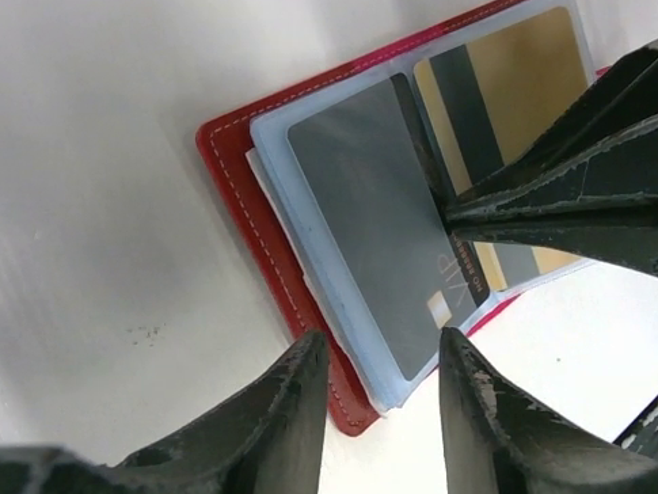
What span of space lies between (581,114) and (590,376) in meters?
0.130

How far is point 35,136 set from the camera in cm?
14.6

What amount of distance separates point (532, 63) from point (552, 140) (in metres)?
0.044

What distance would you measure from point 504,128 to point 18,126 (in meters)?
0.148

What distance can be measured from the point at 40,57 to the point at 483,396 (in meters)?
0.127

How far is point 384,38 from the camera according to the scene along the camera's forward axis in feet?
0.642

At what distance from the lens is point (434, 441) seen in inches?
8.05

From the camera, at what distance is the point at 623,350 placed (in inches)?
10.31

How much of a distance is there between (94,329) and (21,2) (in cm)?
7.8

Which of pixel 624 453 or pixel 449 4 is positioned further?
pixel 449 4

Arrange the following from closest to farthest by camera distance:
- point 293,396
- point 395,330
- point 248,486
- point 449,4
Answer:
point 248,486
point 293,396
point 395,330
point 449,4

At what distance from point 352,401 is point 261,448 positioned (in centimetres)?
11.0

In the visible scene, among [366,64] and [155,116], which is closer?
[155,116]

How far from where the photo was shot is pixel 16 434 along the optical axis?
14.2 centimetres

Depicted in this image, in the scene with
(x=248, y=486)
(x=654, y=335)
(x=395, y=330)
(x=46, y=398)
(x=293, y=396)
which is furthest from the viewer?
(x=654, y=335)

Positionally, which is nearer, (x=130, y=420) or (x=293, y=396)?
(x=293, y=396)

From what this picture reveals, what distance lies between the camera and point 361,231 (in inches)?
7.00

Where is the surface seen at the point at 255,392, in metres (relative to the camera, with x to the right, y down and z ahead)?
(-0.012, 0.025, 0.102)

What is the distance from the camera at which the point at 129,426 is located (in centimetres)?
15.4

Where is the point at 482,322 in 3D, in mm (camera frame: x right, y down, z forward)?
(58, 28, 214)

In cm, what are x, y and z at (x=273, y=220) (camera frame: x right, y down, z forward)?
(-1.5, -0.7, 17.2)

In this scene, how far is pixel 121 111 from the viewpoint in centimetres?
15.5

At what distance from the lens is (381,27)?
195 millimetres
